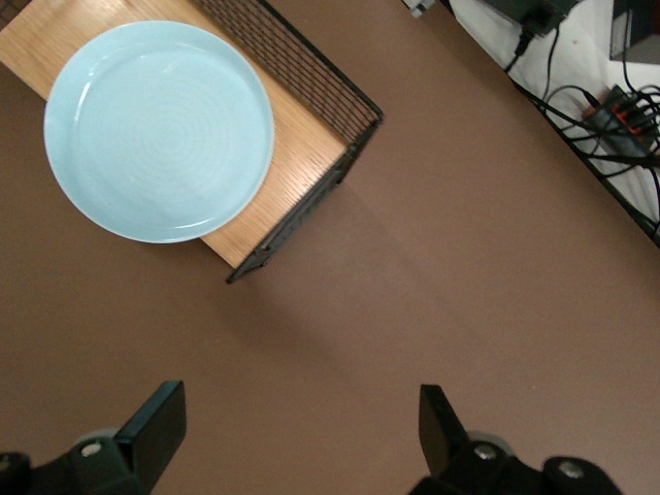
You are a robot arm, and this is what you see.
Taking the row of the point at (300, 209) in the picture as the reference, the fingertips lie below it.
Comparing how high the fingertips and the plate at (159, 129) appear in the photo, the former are lower.
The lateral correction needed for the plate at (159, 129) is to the left.
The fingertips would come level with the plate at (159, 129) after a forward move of 7.8 in.
